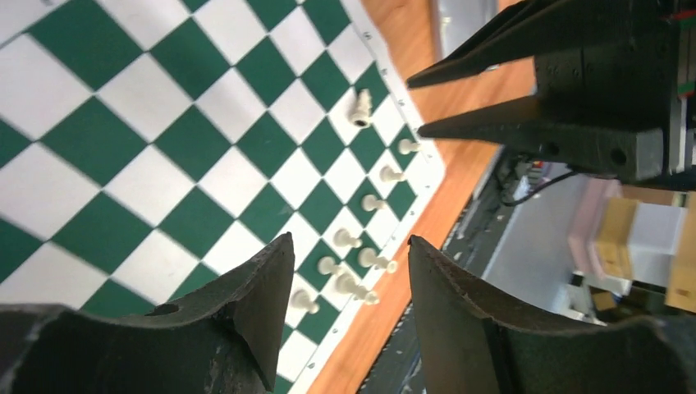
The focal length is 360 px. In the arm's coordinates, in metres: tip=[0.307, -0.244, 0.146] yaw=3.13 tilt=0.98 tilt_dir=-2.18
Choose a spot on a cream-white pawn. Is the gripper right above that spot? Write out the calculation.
Cream-white pawn: pixel (346, 283)
Going straight down, the gripper lands at: (228, 204)
Offset right in the image ≈ 0.108 m
Offset up in the image ≈ -0.083 m
Image right, in the arm's axes = (cos(yaw), sin(yaw)) = (cos(3.13), sin(3.13)) = (-1.000, 0.012)
Image up, in the arm's axes = (-sin(yaw), cos(yaw)) = (-0.012, -1.000)
Move = offset right × image right + offset up × image up = 0.108 × (-1.000, 0.012) + (-0.083) × (-0.012, -1.000) = (-0.107, 0.084) m
Goal = tip + move = (0.307, -0.244) + (-0.107, 0.084) = (0.200, -0.160) m
Length of the move = √((-0.107)² + 0.084²) = 0.136 m
Lined up (within 0.02 m)? 0.136 ≥ 0.02, so no
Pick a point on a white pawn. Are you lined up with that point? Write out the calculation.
White pawn: pixel (368, 258)
Going straight down, the gripper lands at: (228, 204)
Offset right in the image ≈ 0.134 m
Offset up in the image ≈ -0.063 m
Image right, in the arm's axes = (cos(yaw), sin(yaw)) = (cos(3.13), sin(3.13)) = (-1.000, 0.012)
Image up, in the arm's axes = (-sin(yaw), cos(yaw)) = (-0.012, -1.000)
Move = offset right × image right + offset up × image up = 0.134 × (-1.000, 0.012) + (-0.063) × (-0.012, -1.000) = (-0.133, 0.065) m
Goal = tip + move = (0.307, -0.244) + (-0.133, 0.065) = (0.174, -0.179) m
Length of the move = √((-0.133)² + 0.065²) = 0.148 m
Lined up (within 0.02 m)? 0.148 ≥ 0.02, so no
